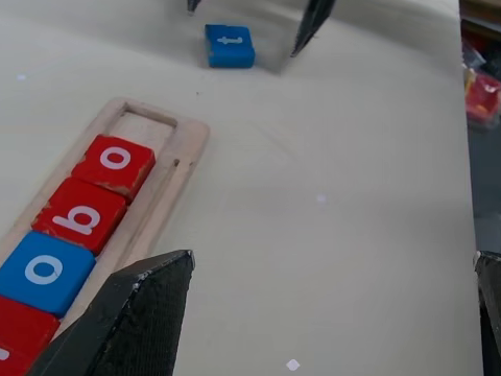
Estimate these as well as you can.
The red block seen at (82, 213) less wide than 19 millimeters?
no
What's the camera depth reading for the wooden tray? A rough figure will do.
230 millimeters
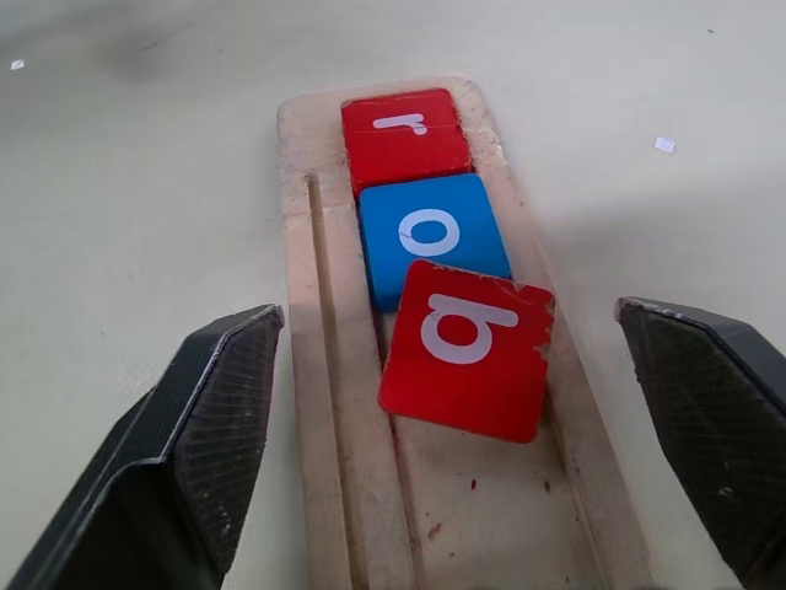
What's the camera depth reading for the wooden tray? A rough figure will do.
92 millimeters
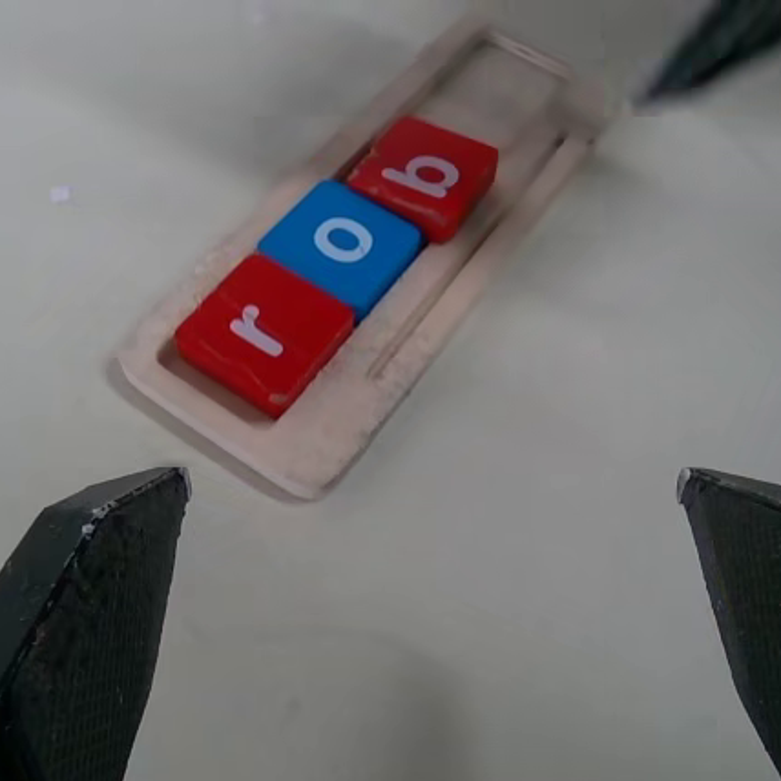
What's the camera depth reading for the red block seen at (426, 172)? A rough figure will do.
192 millimeters
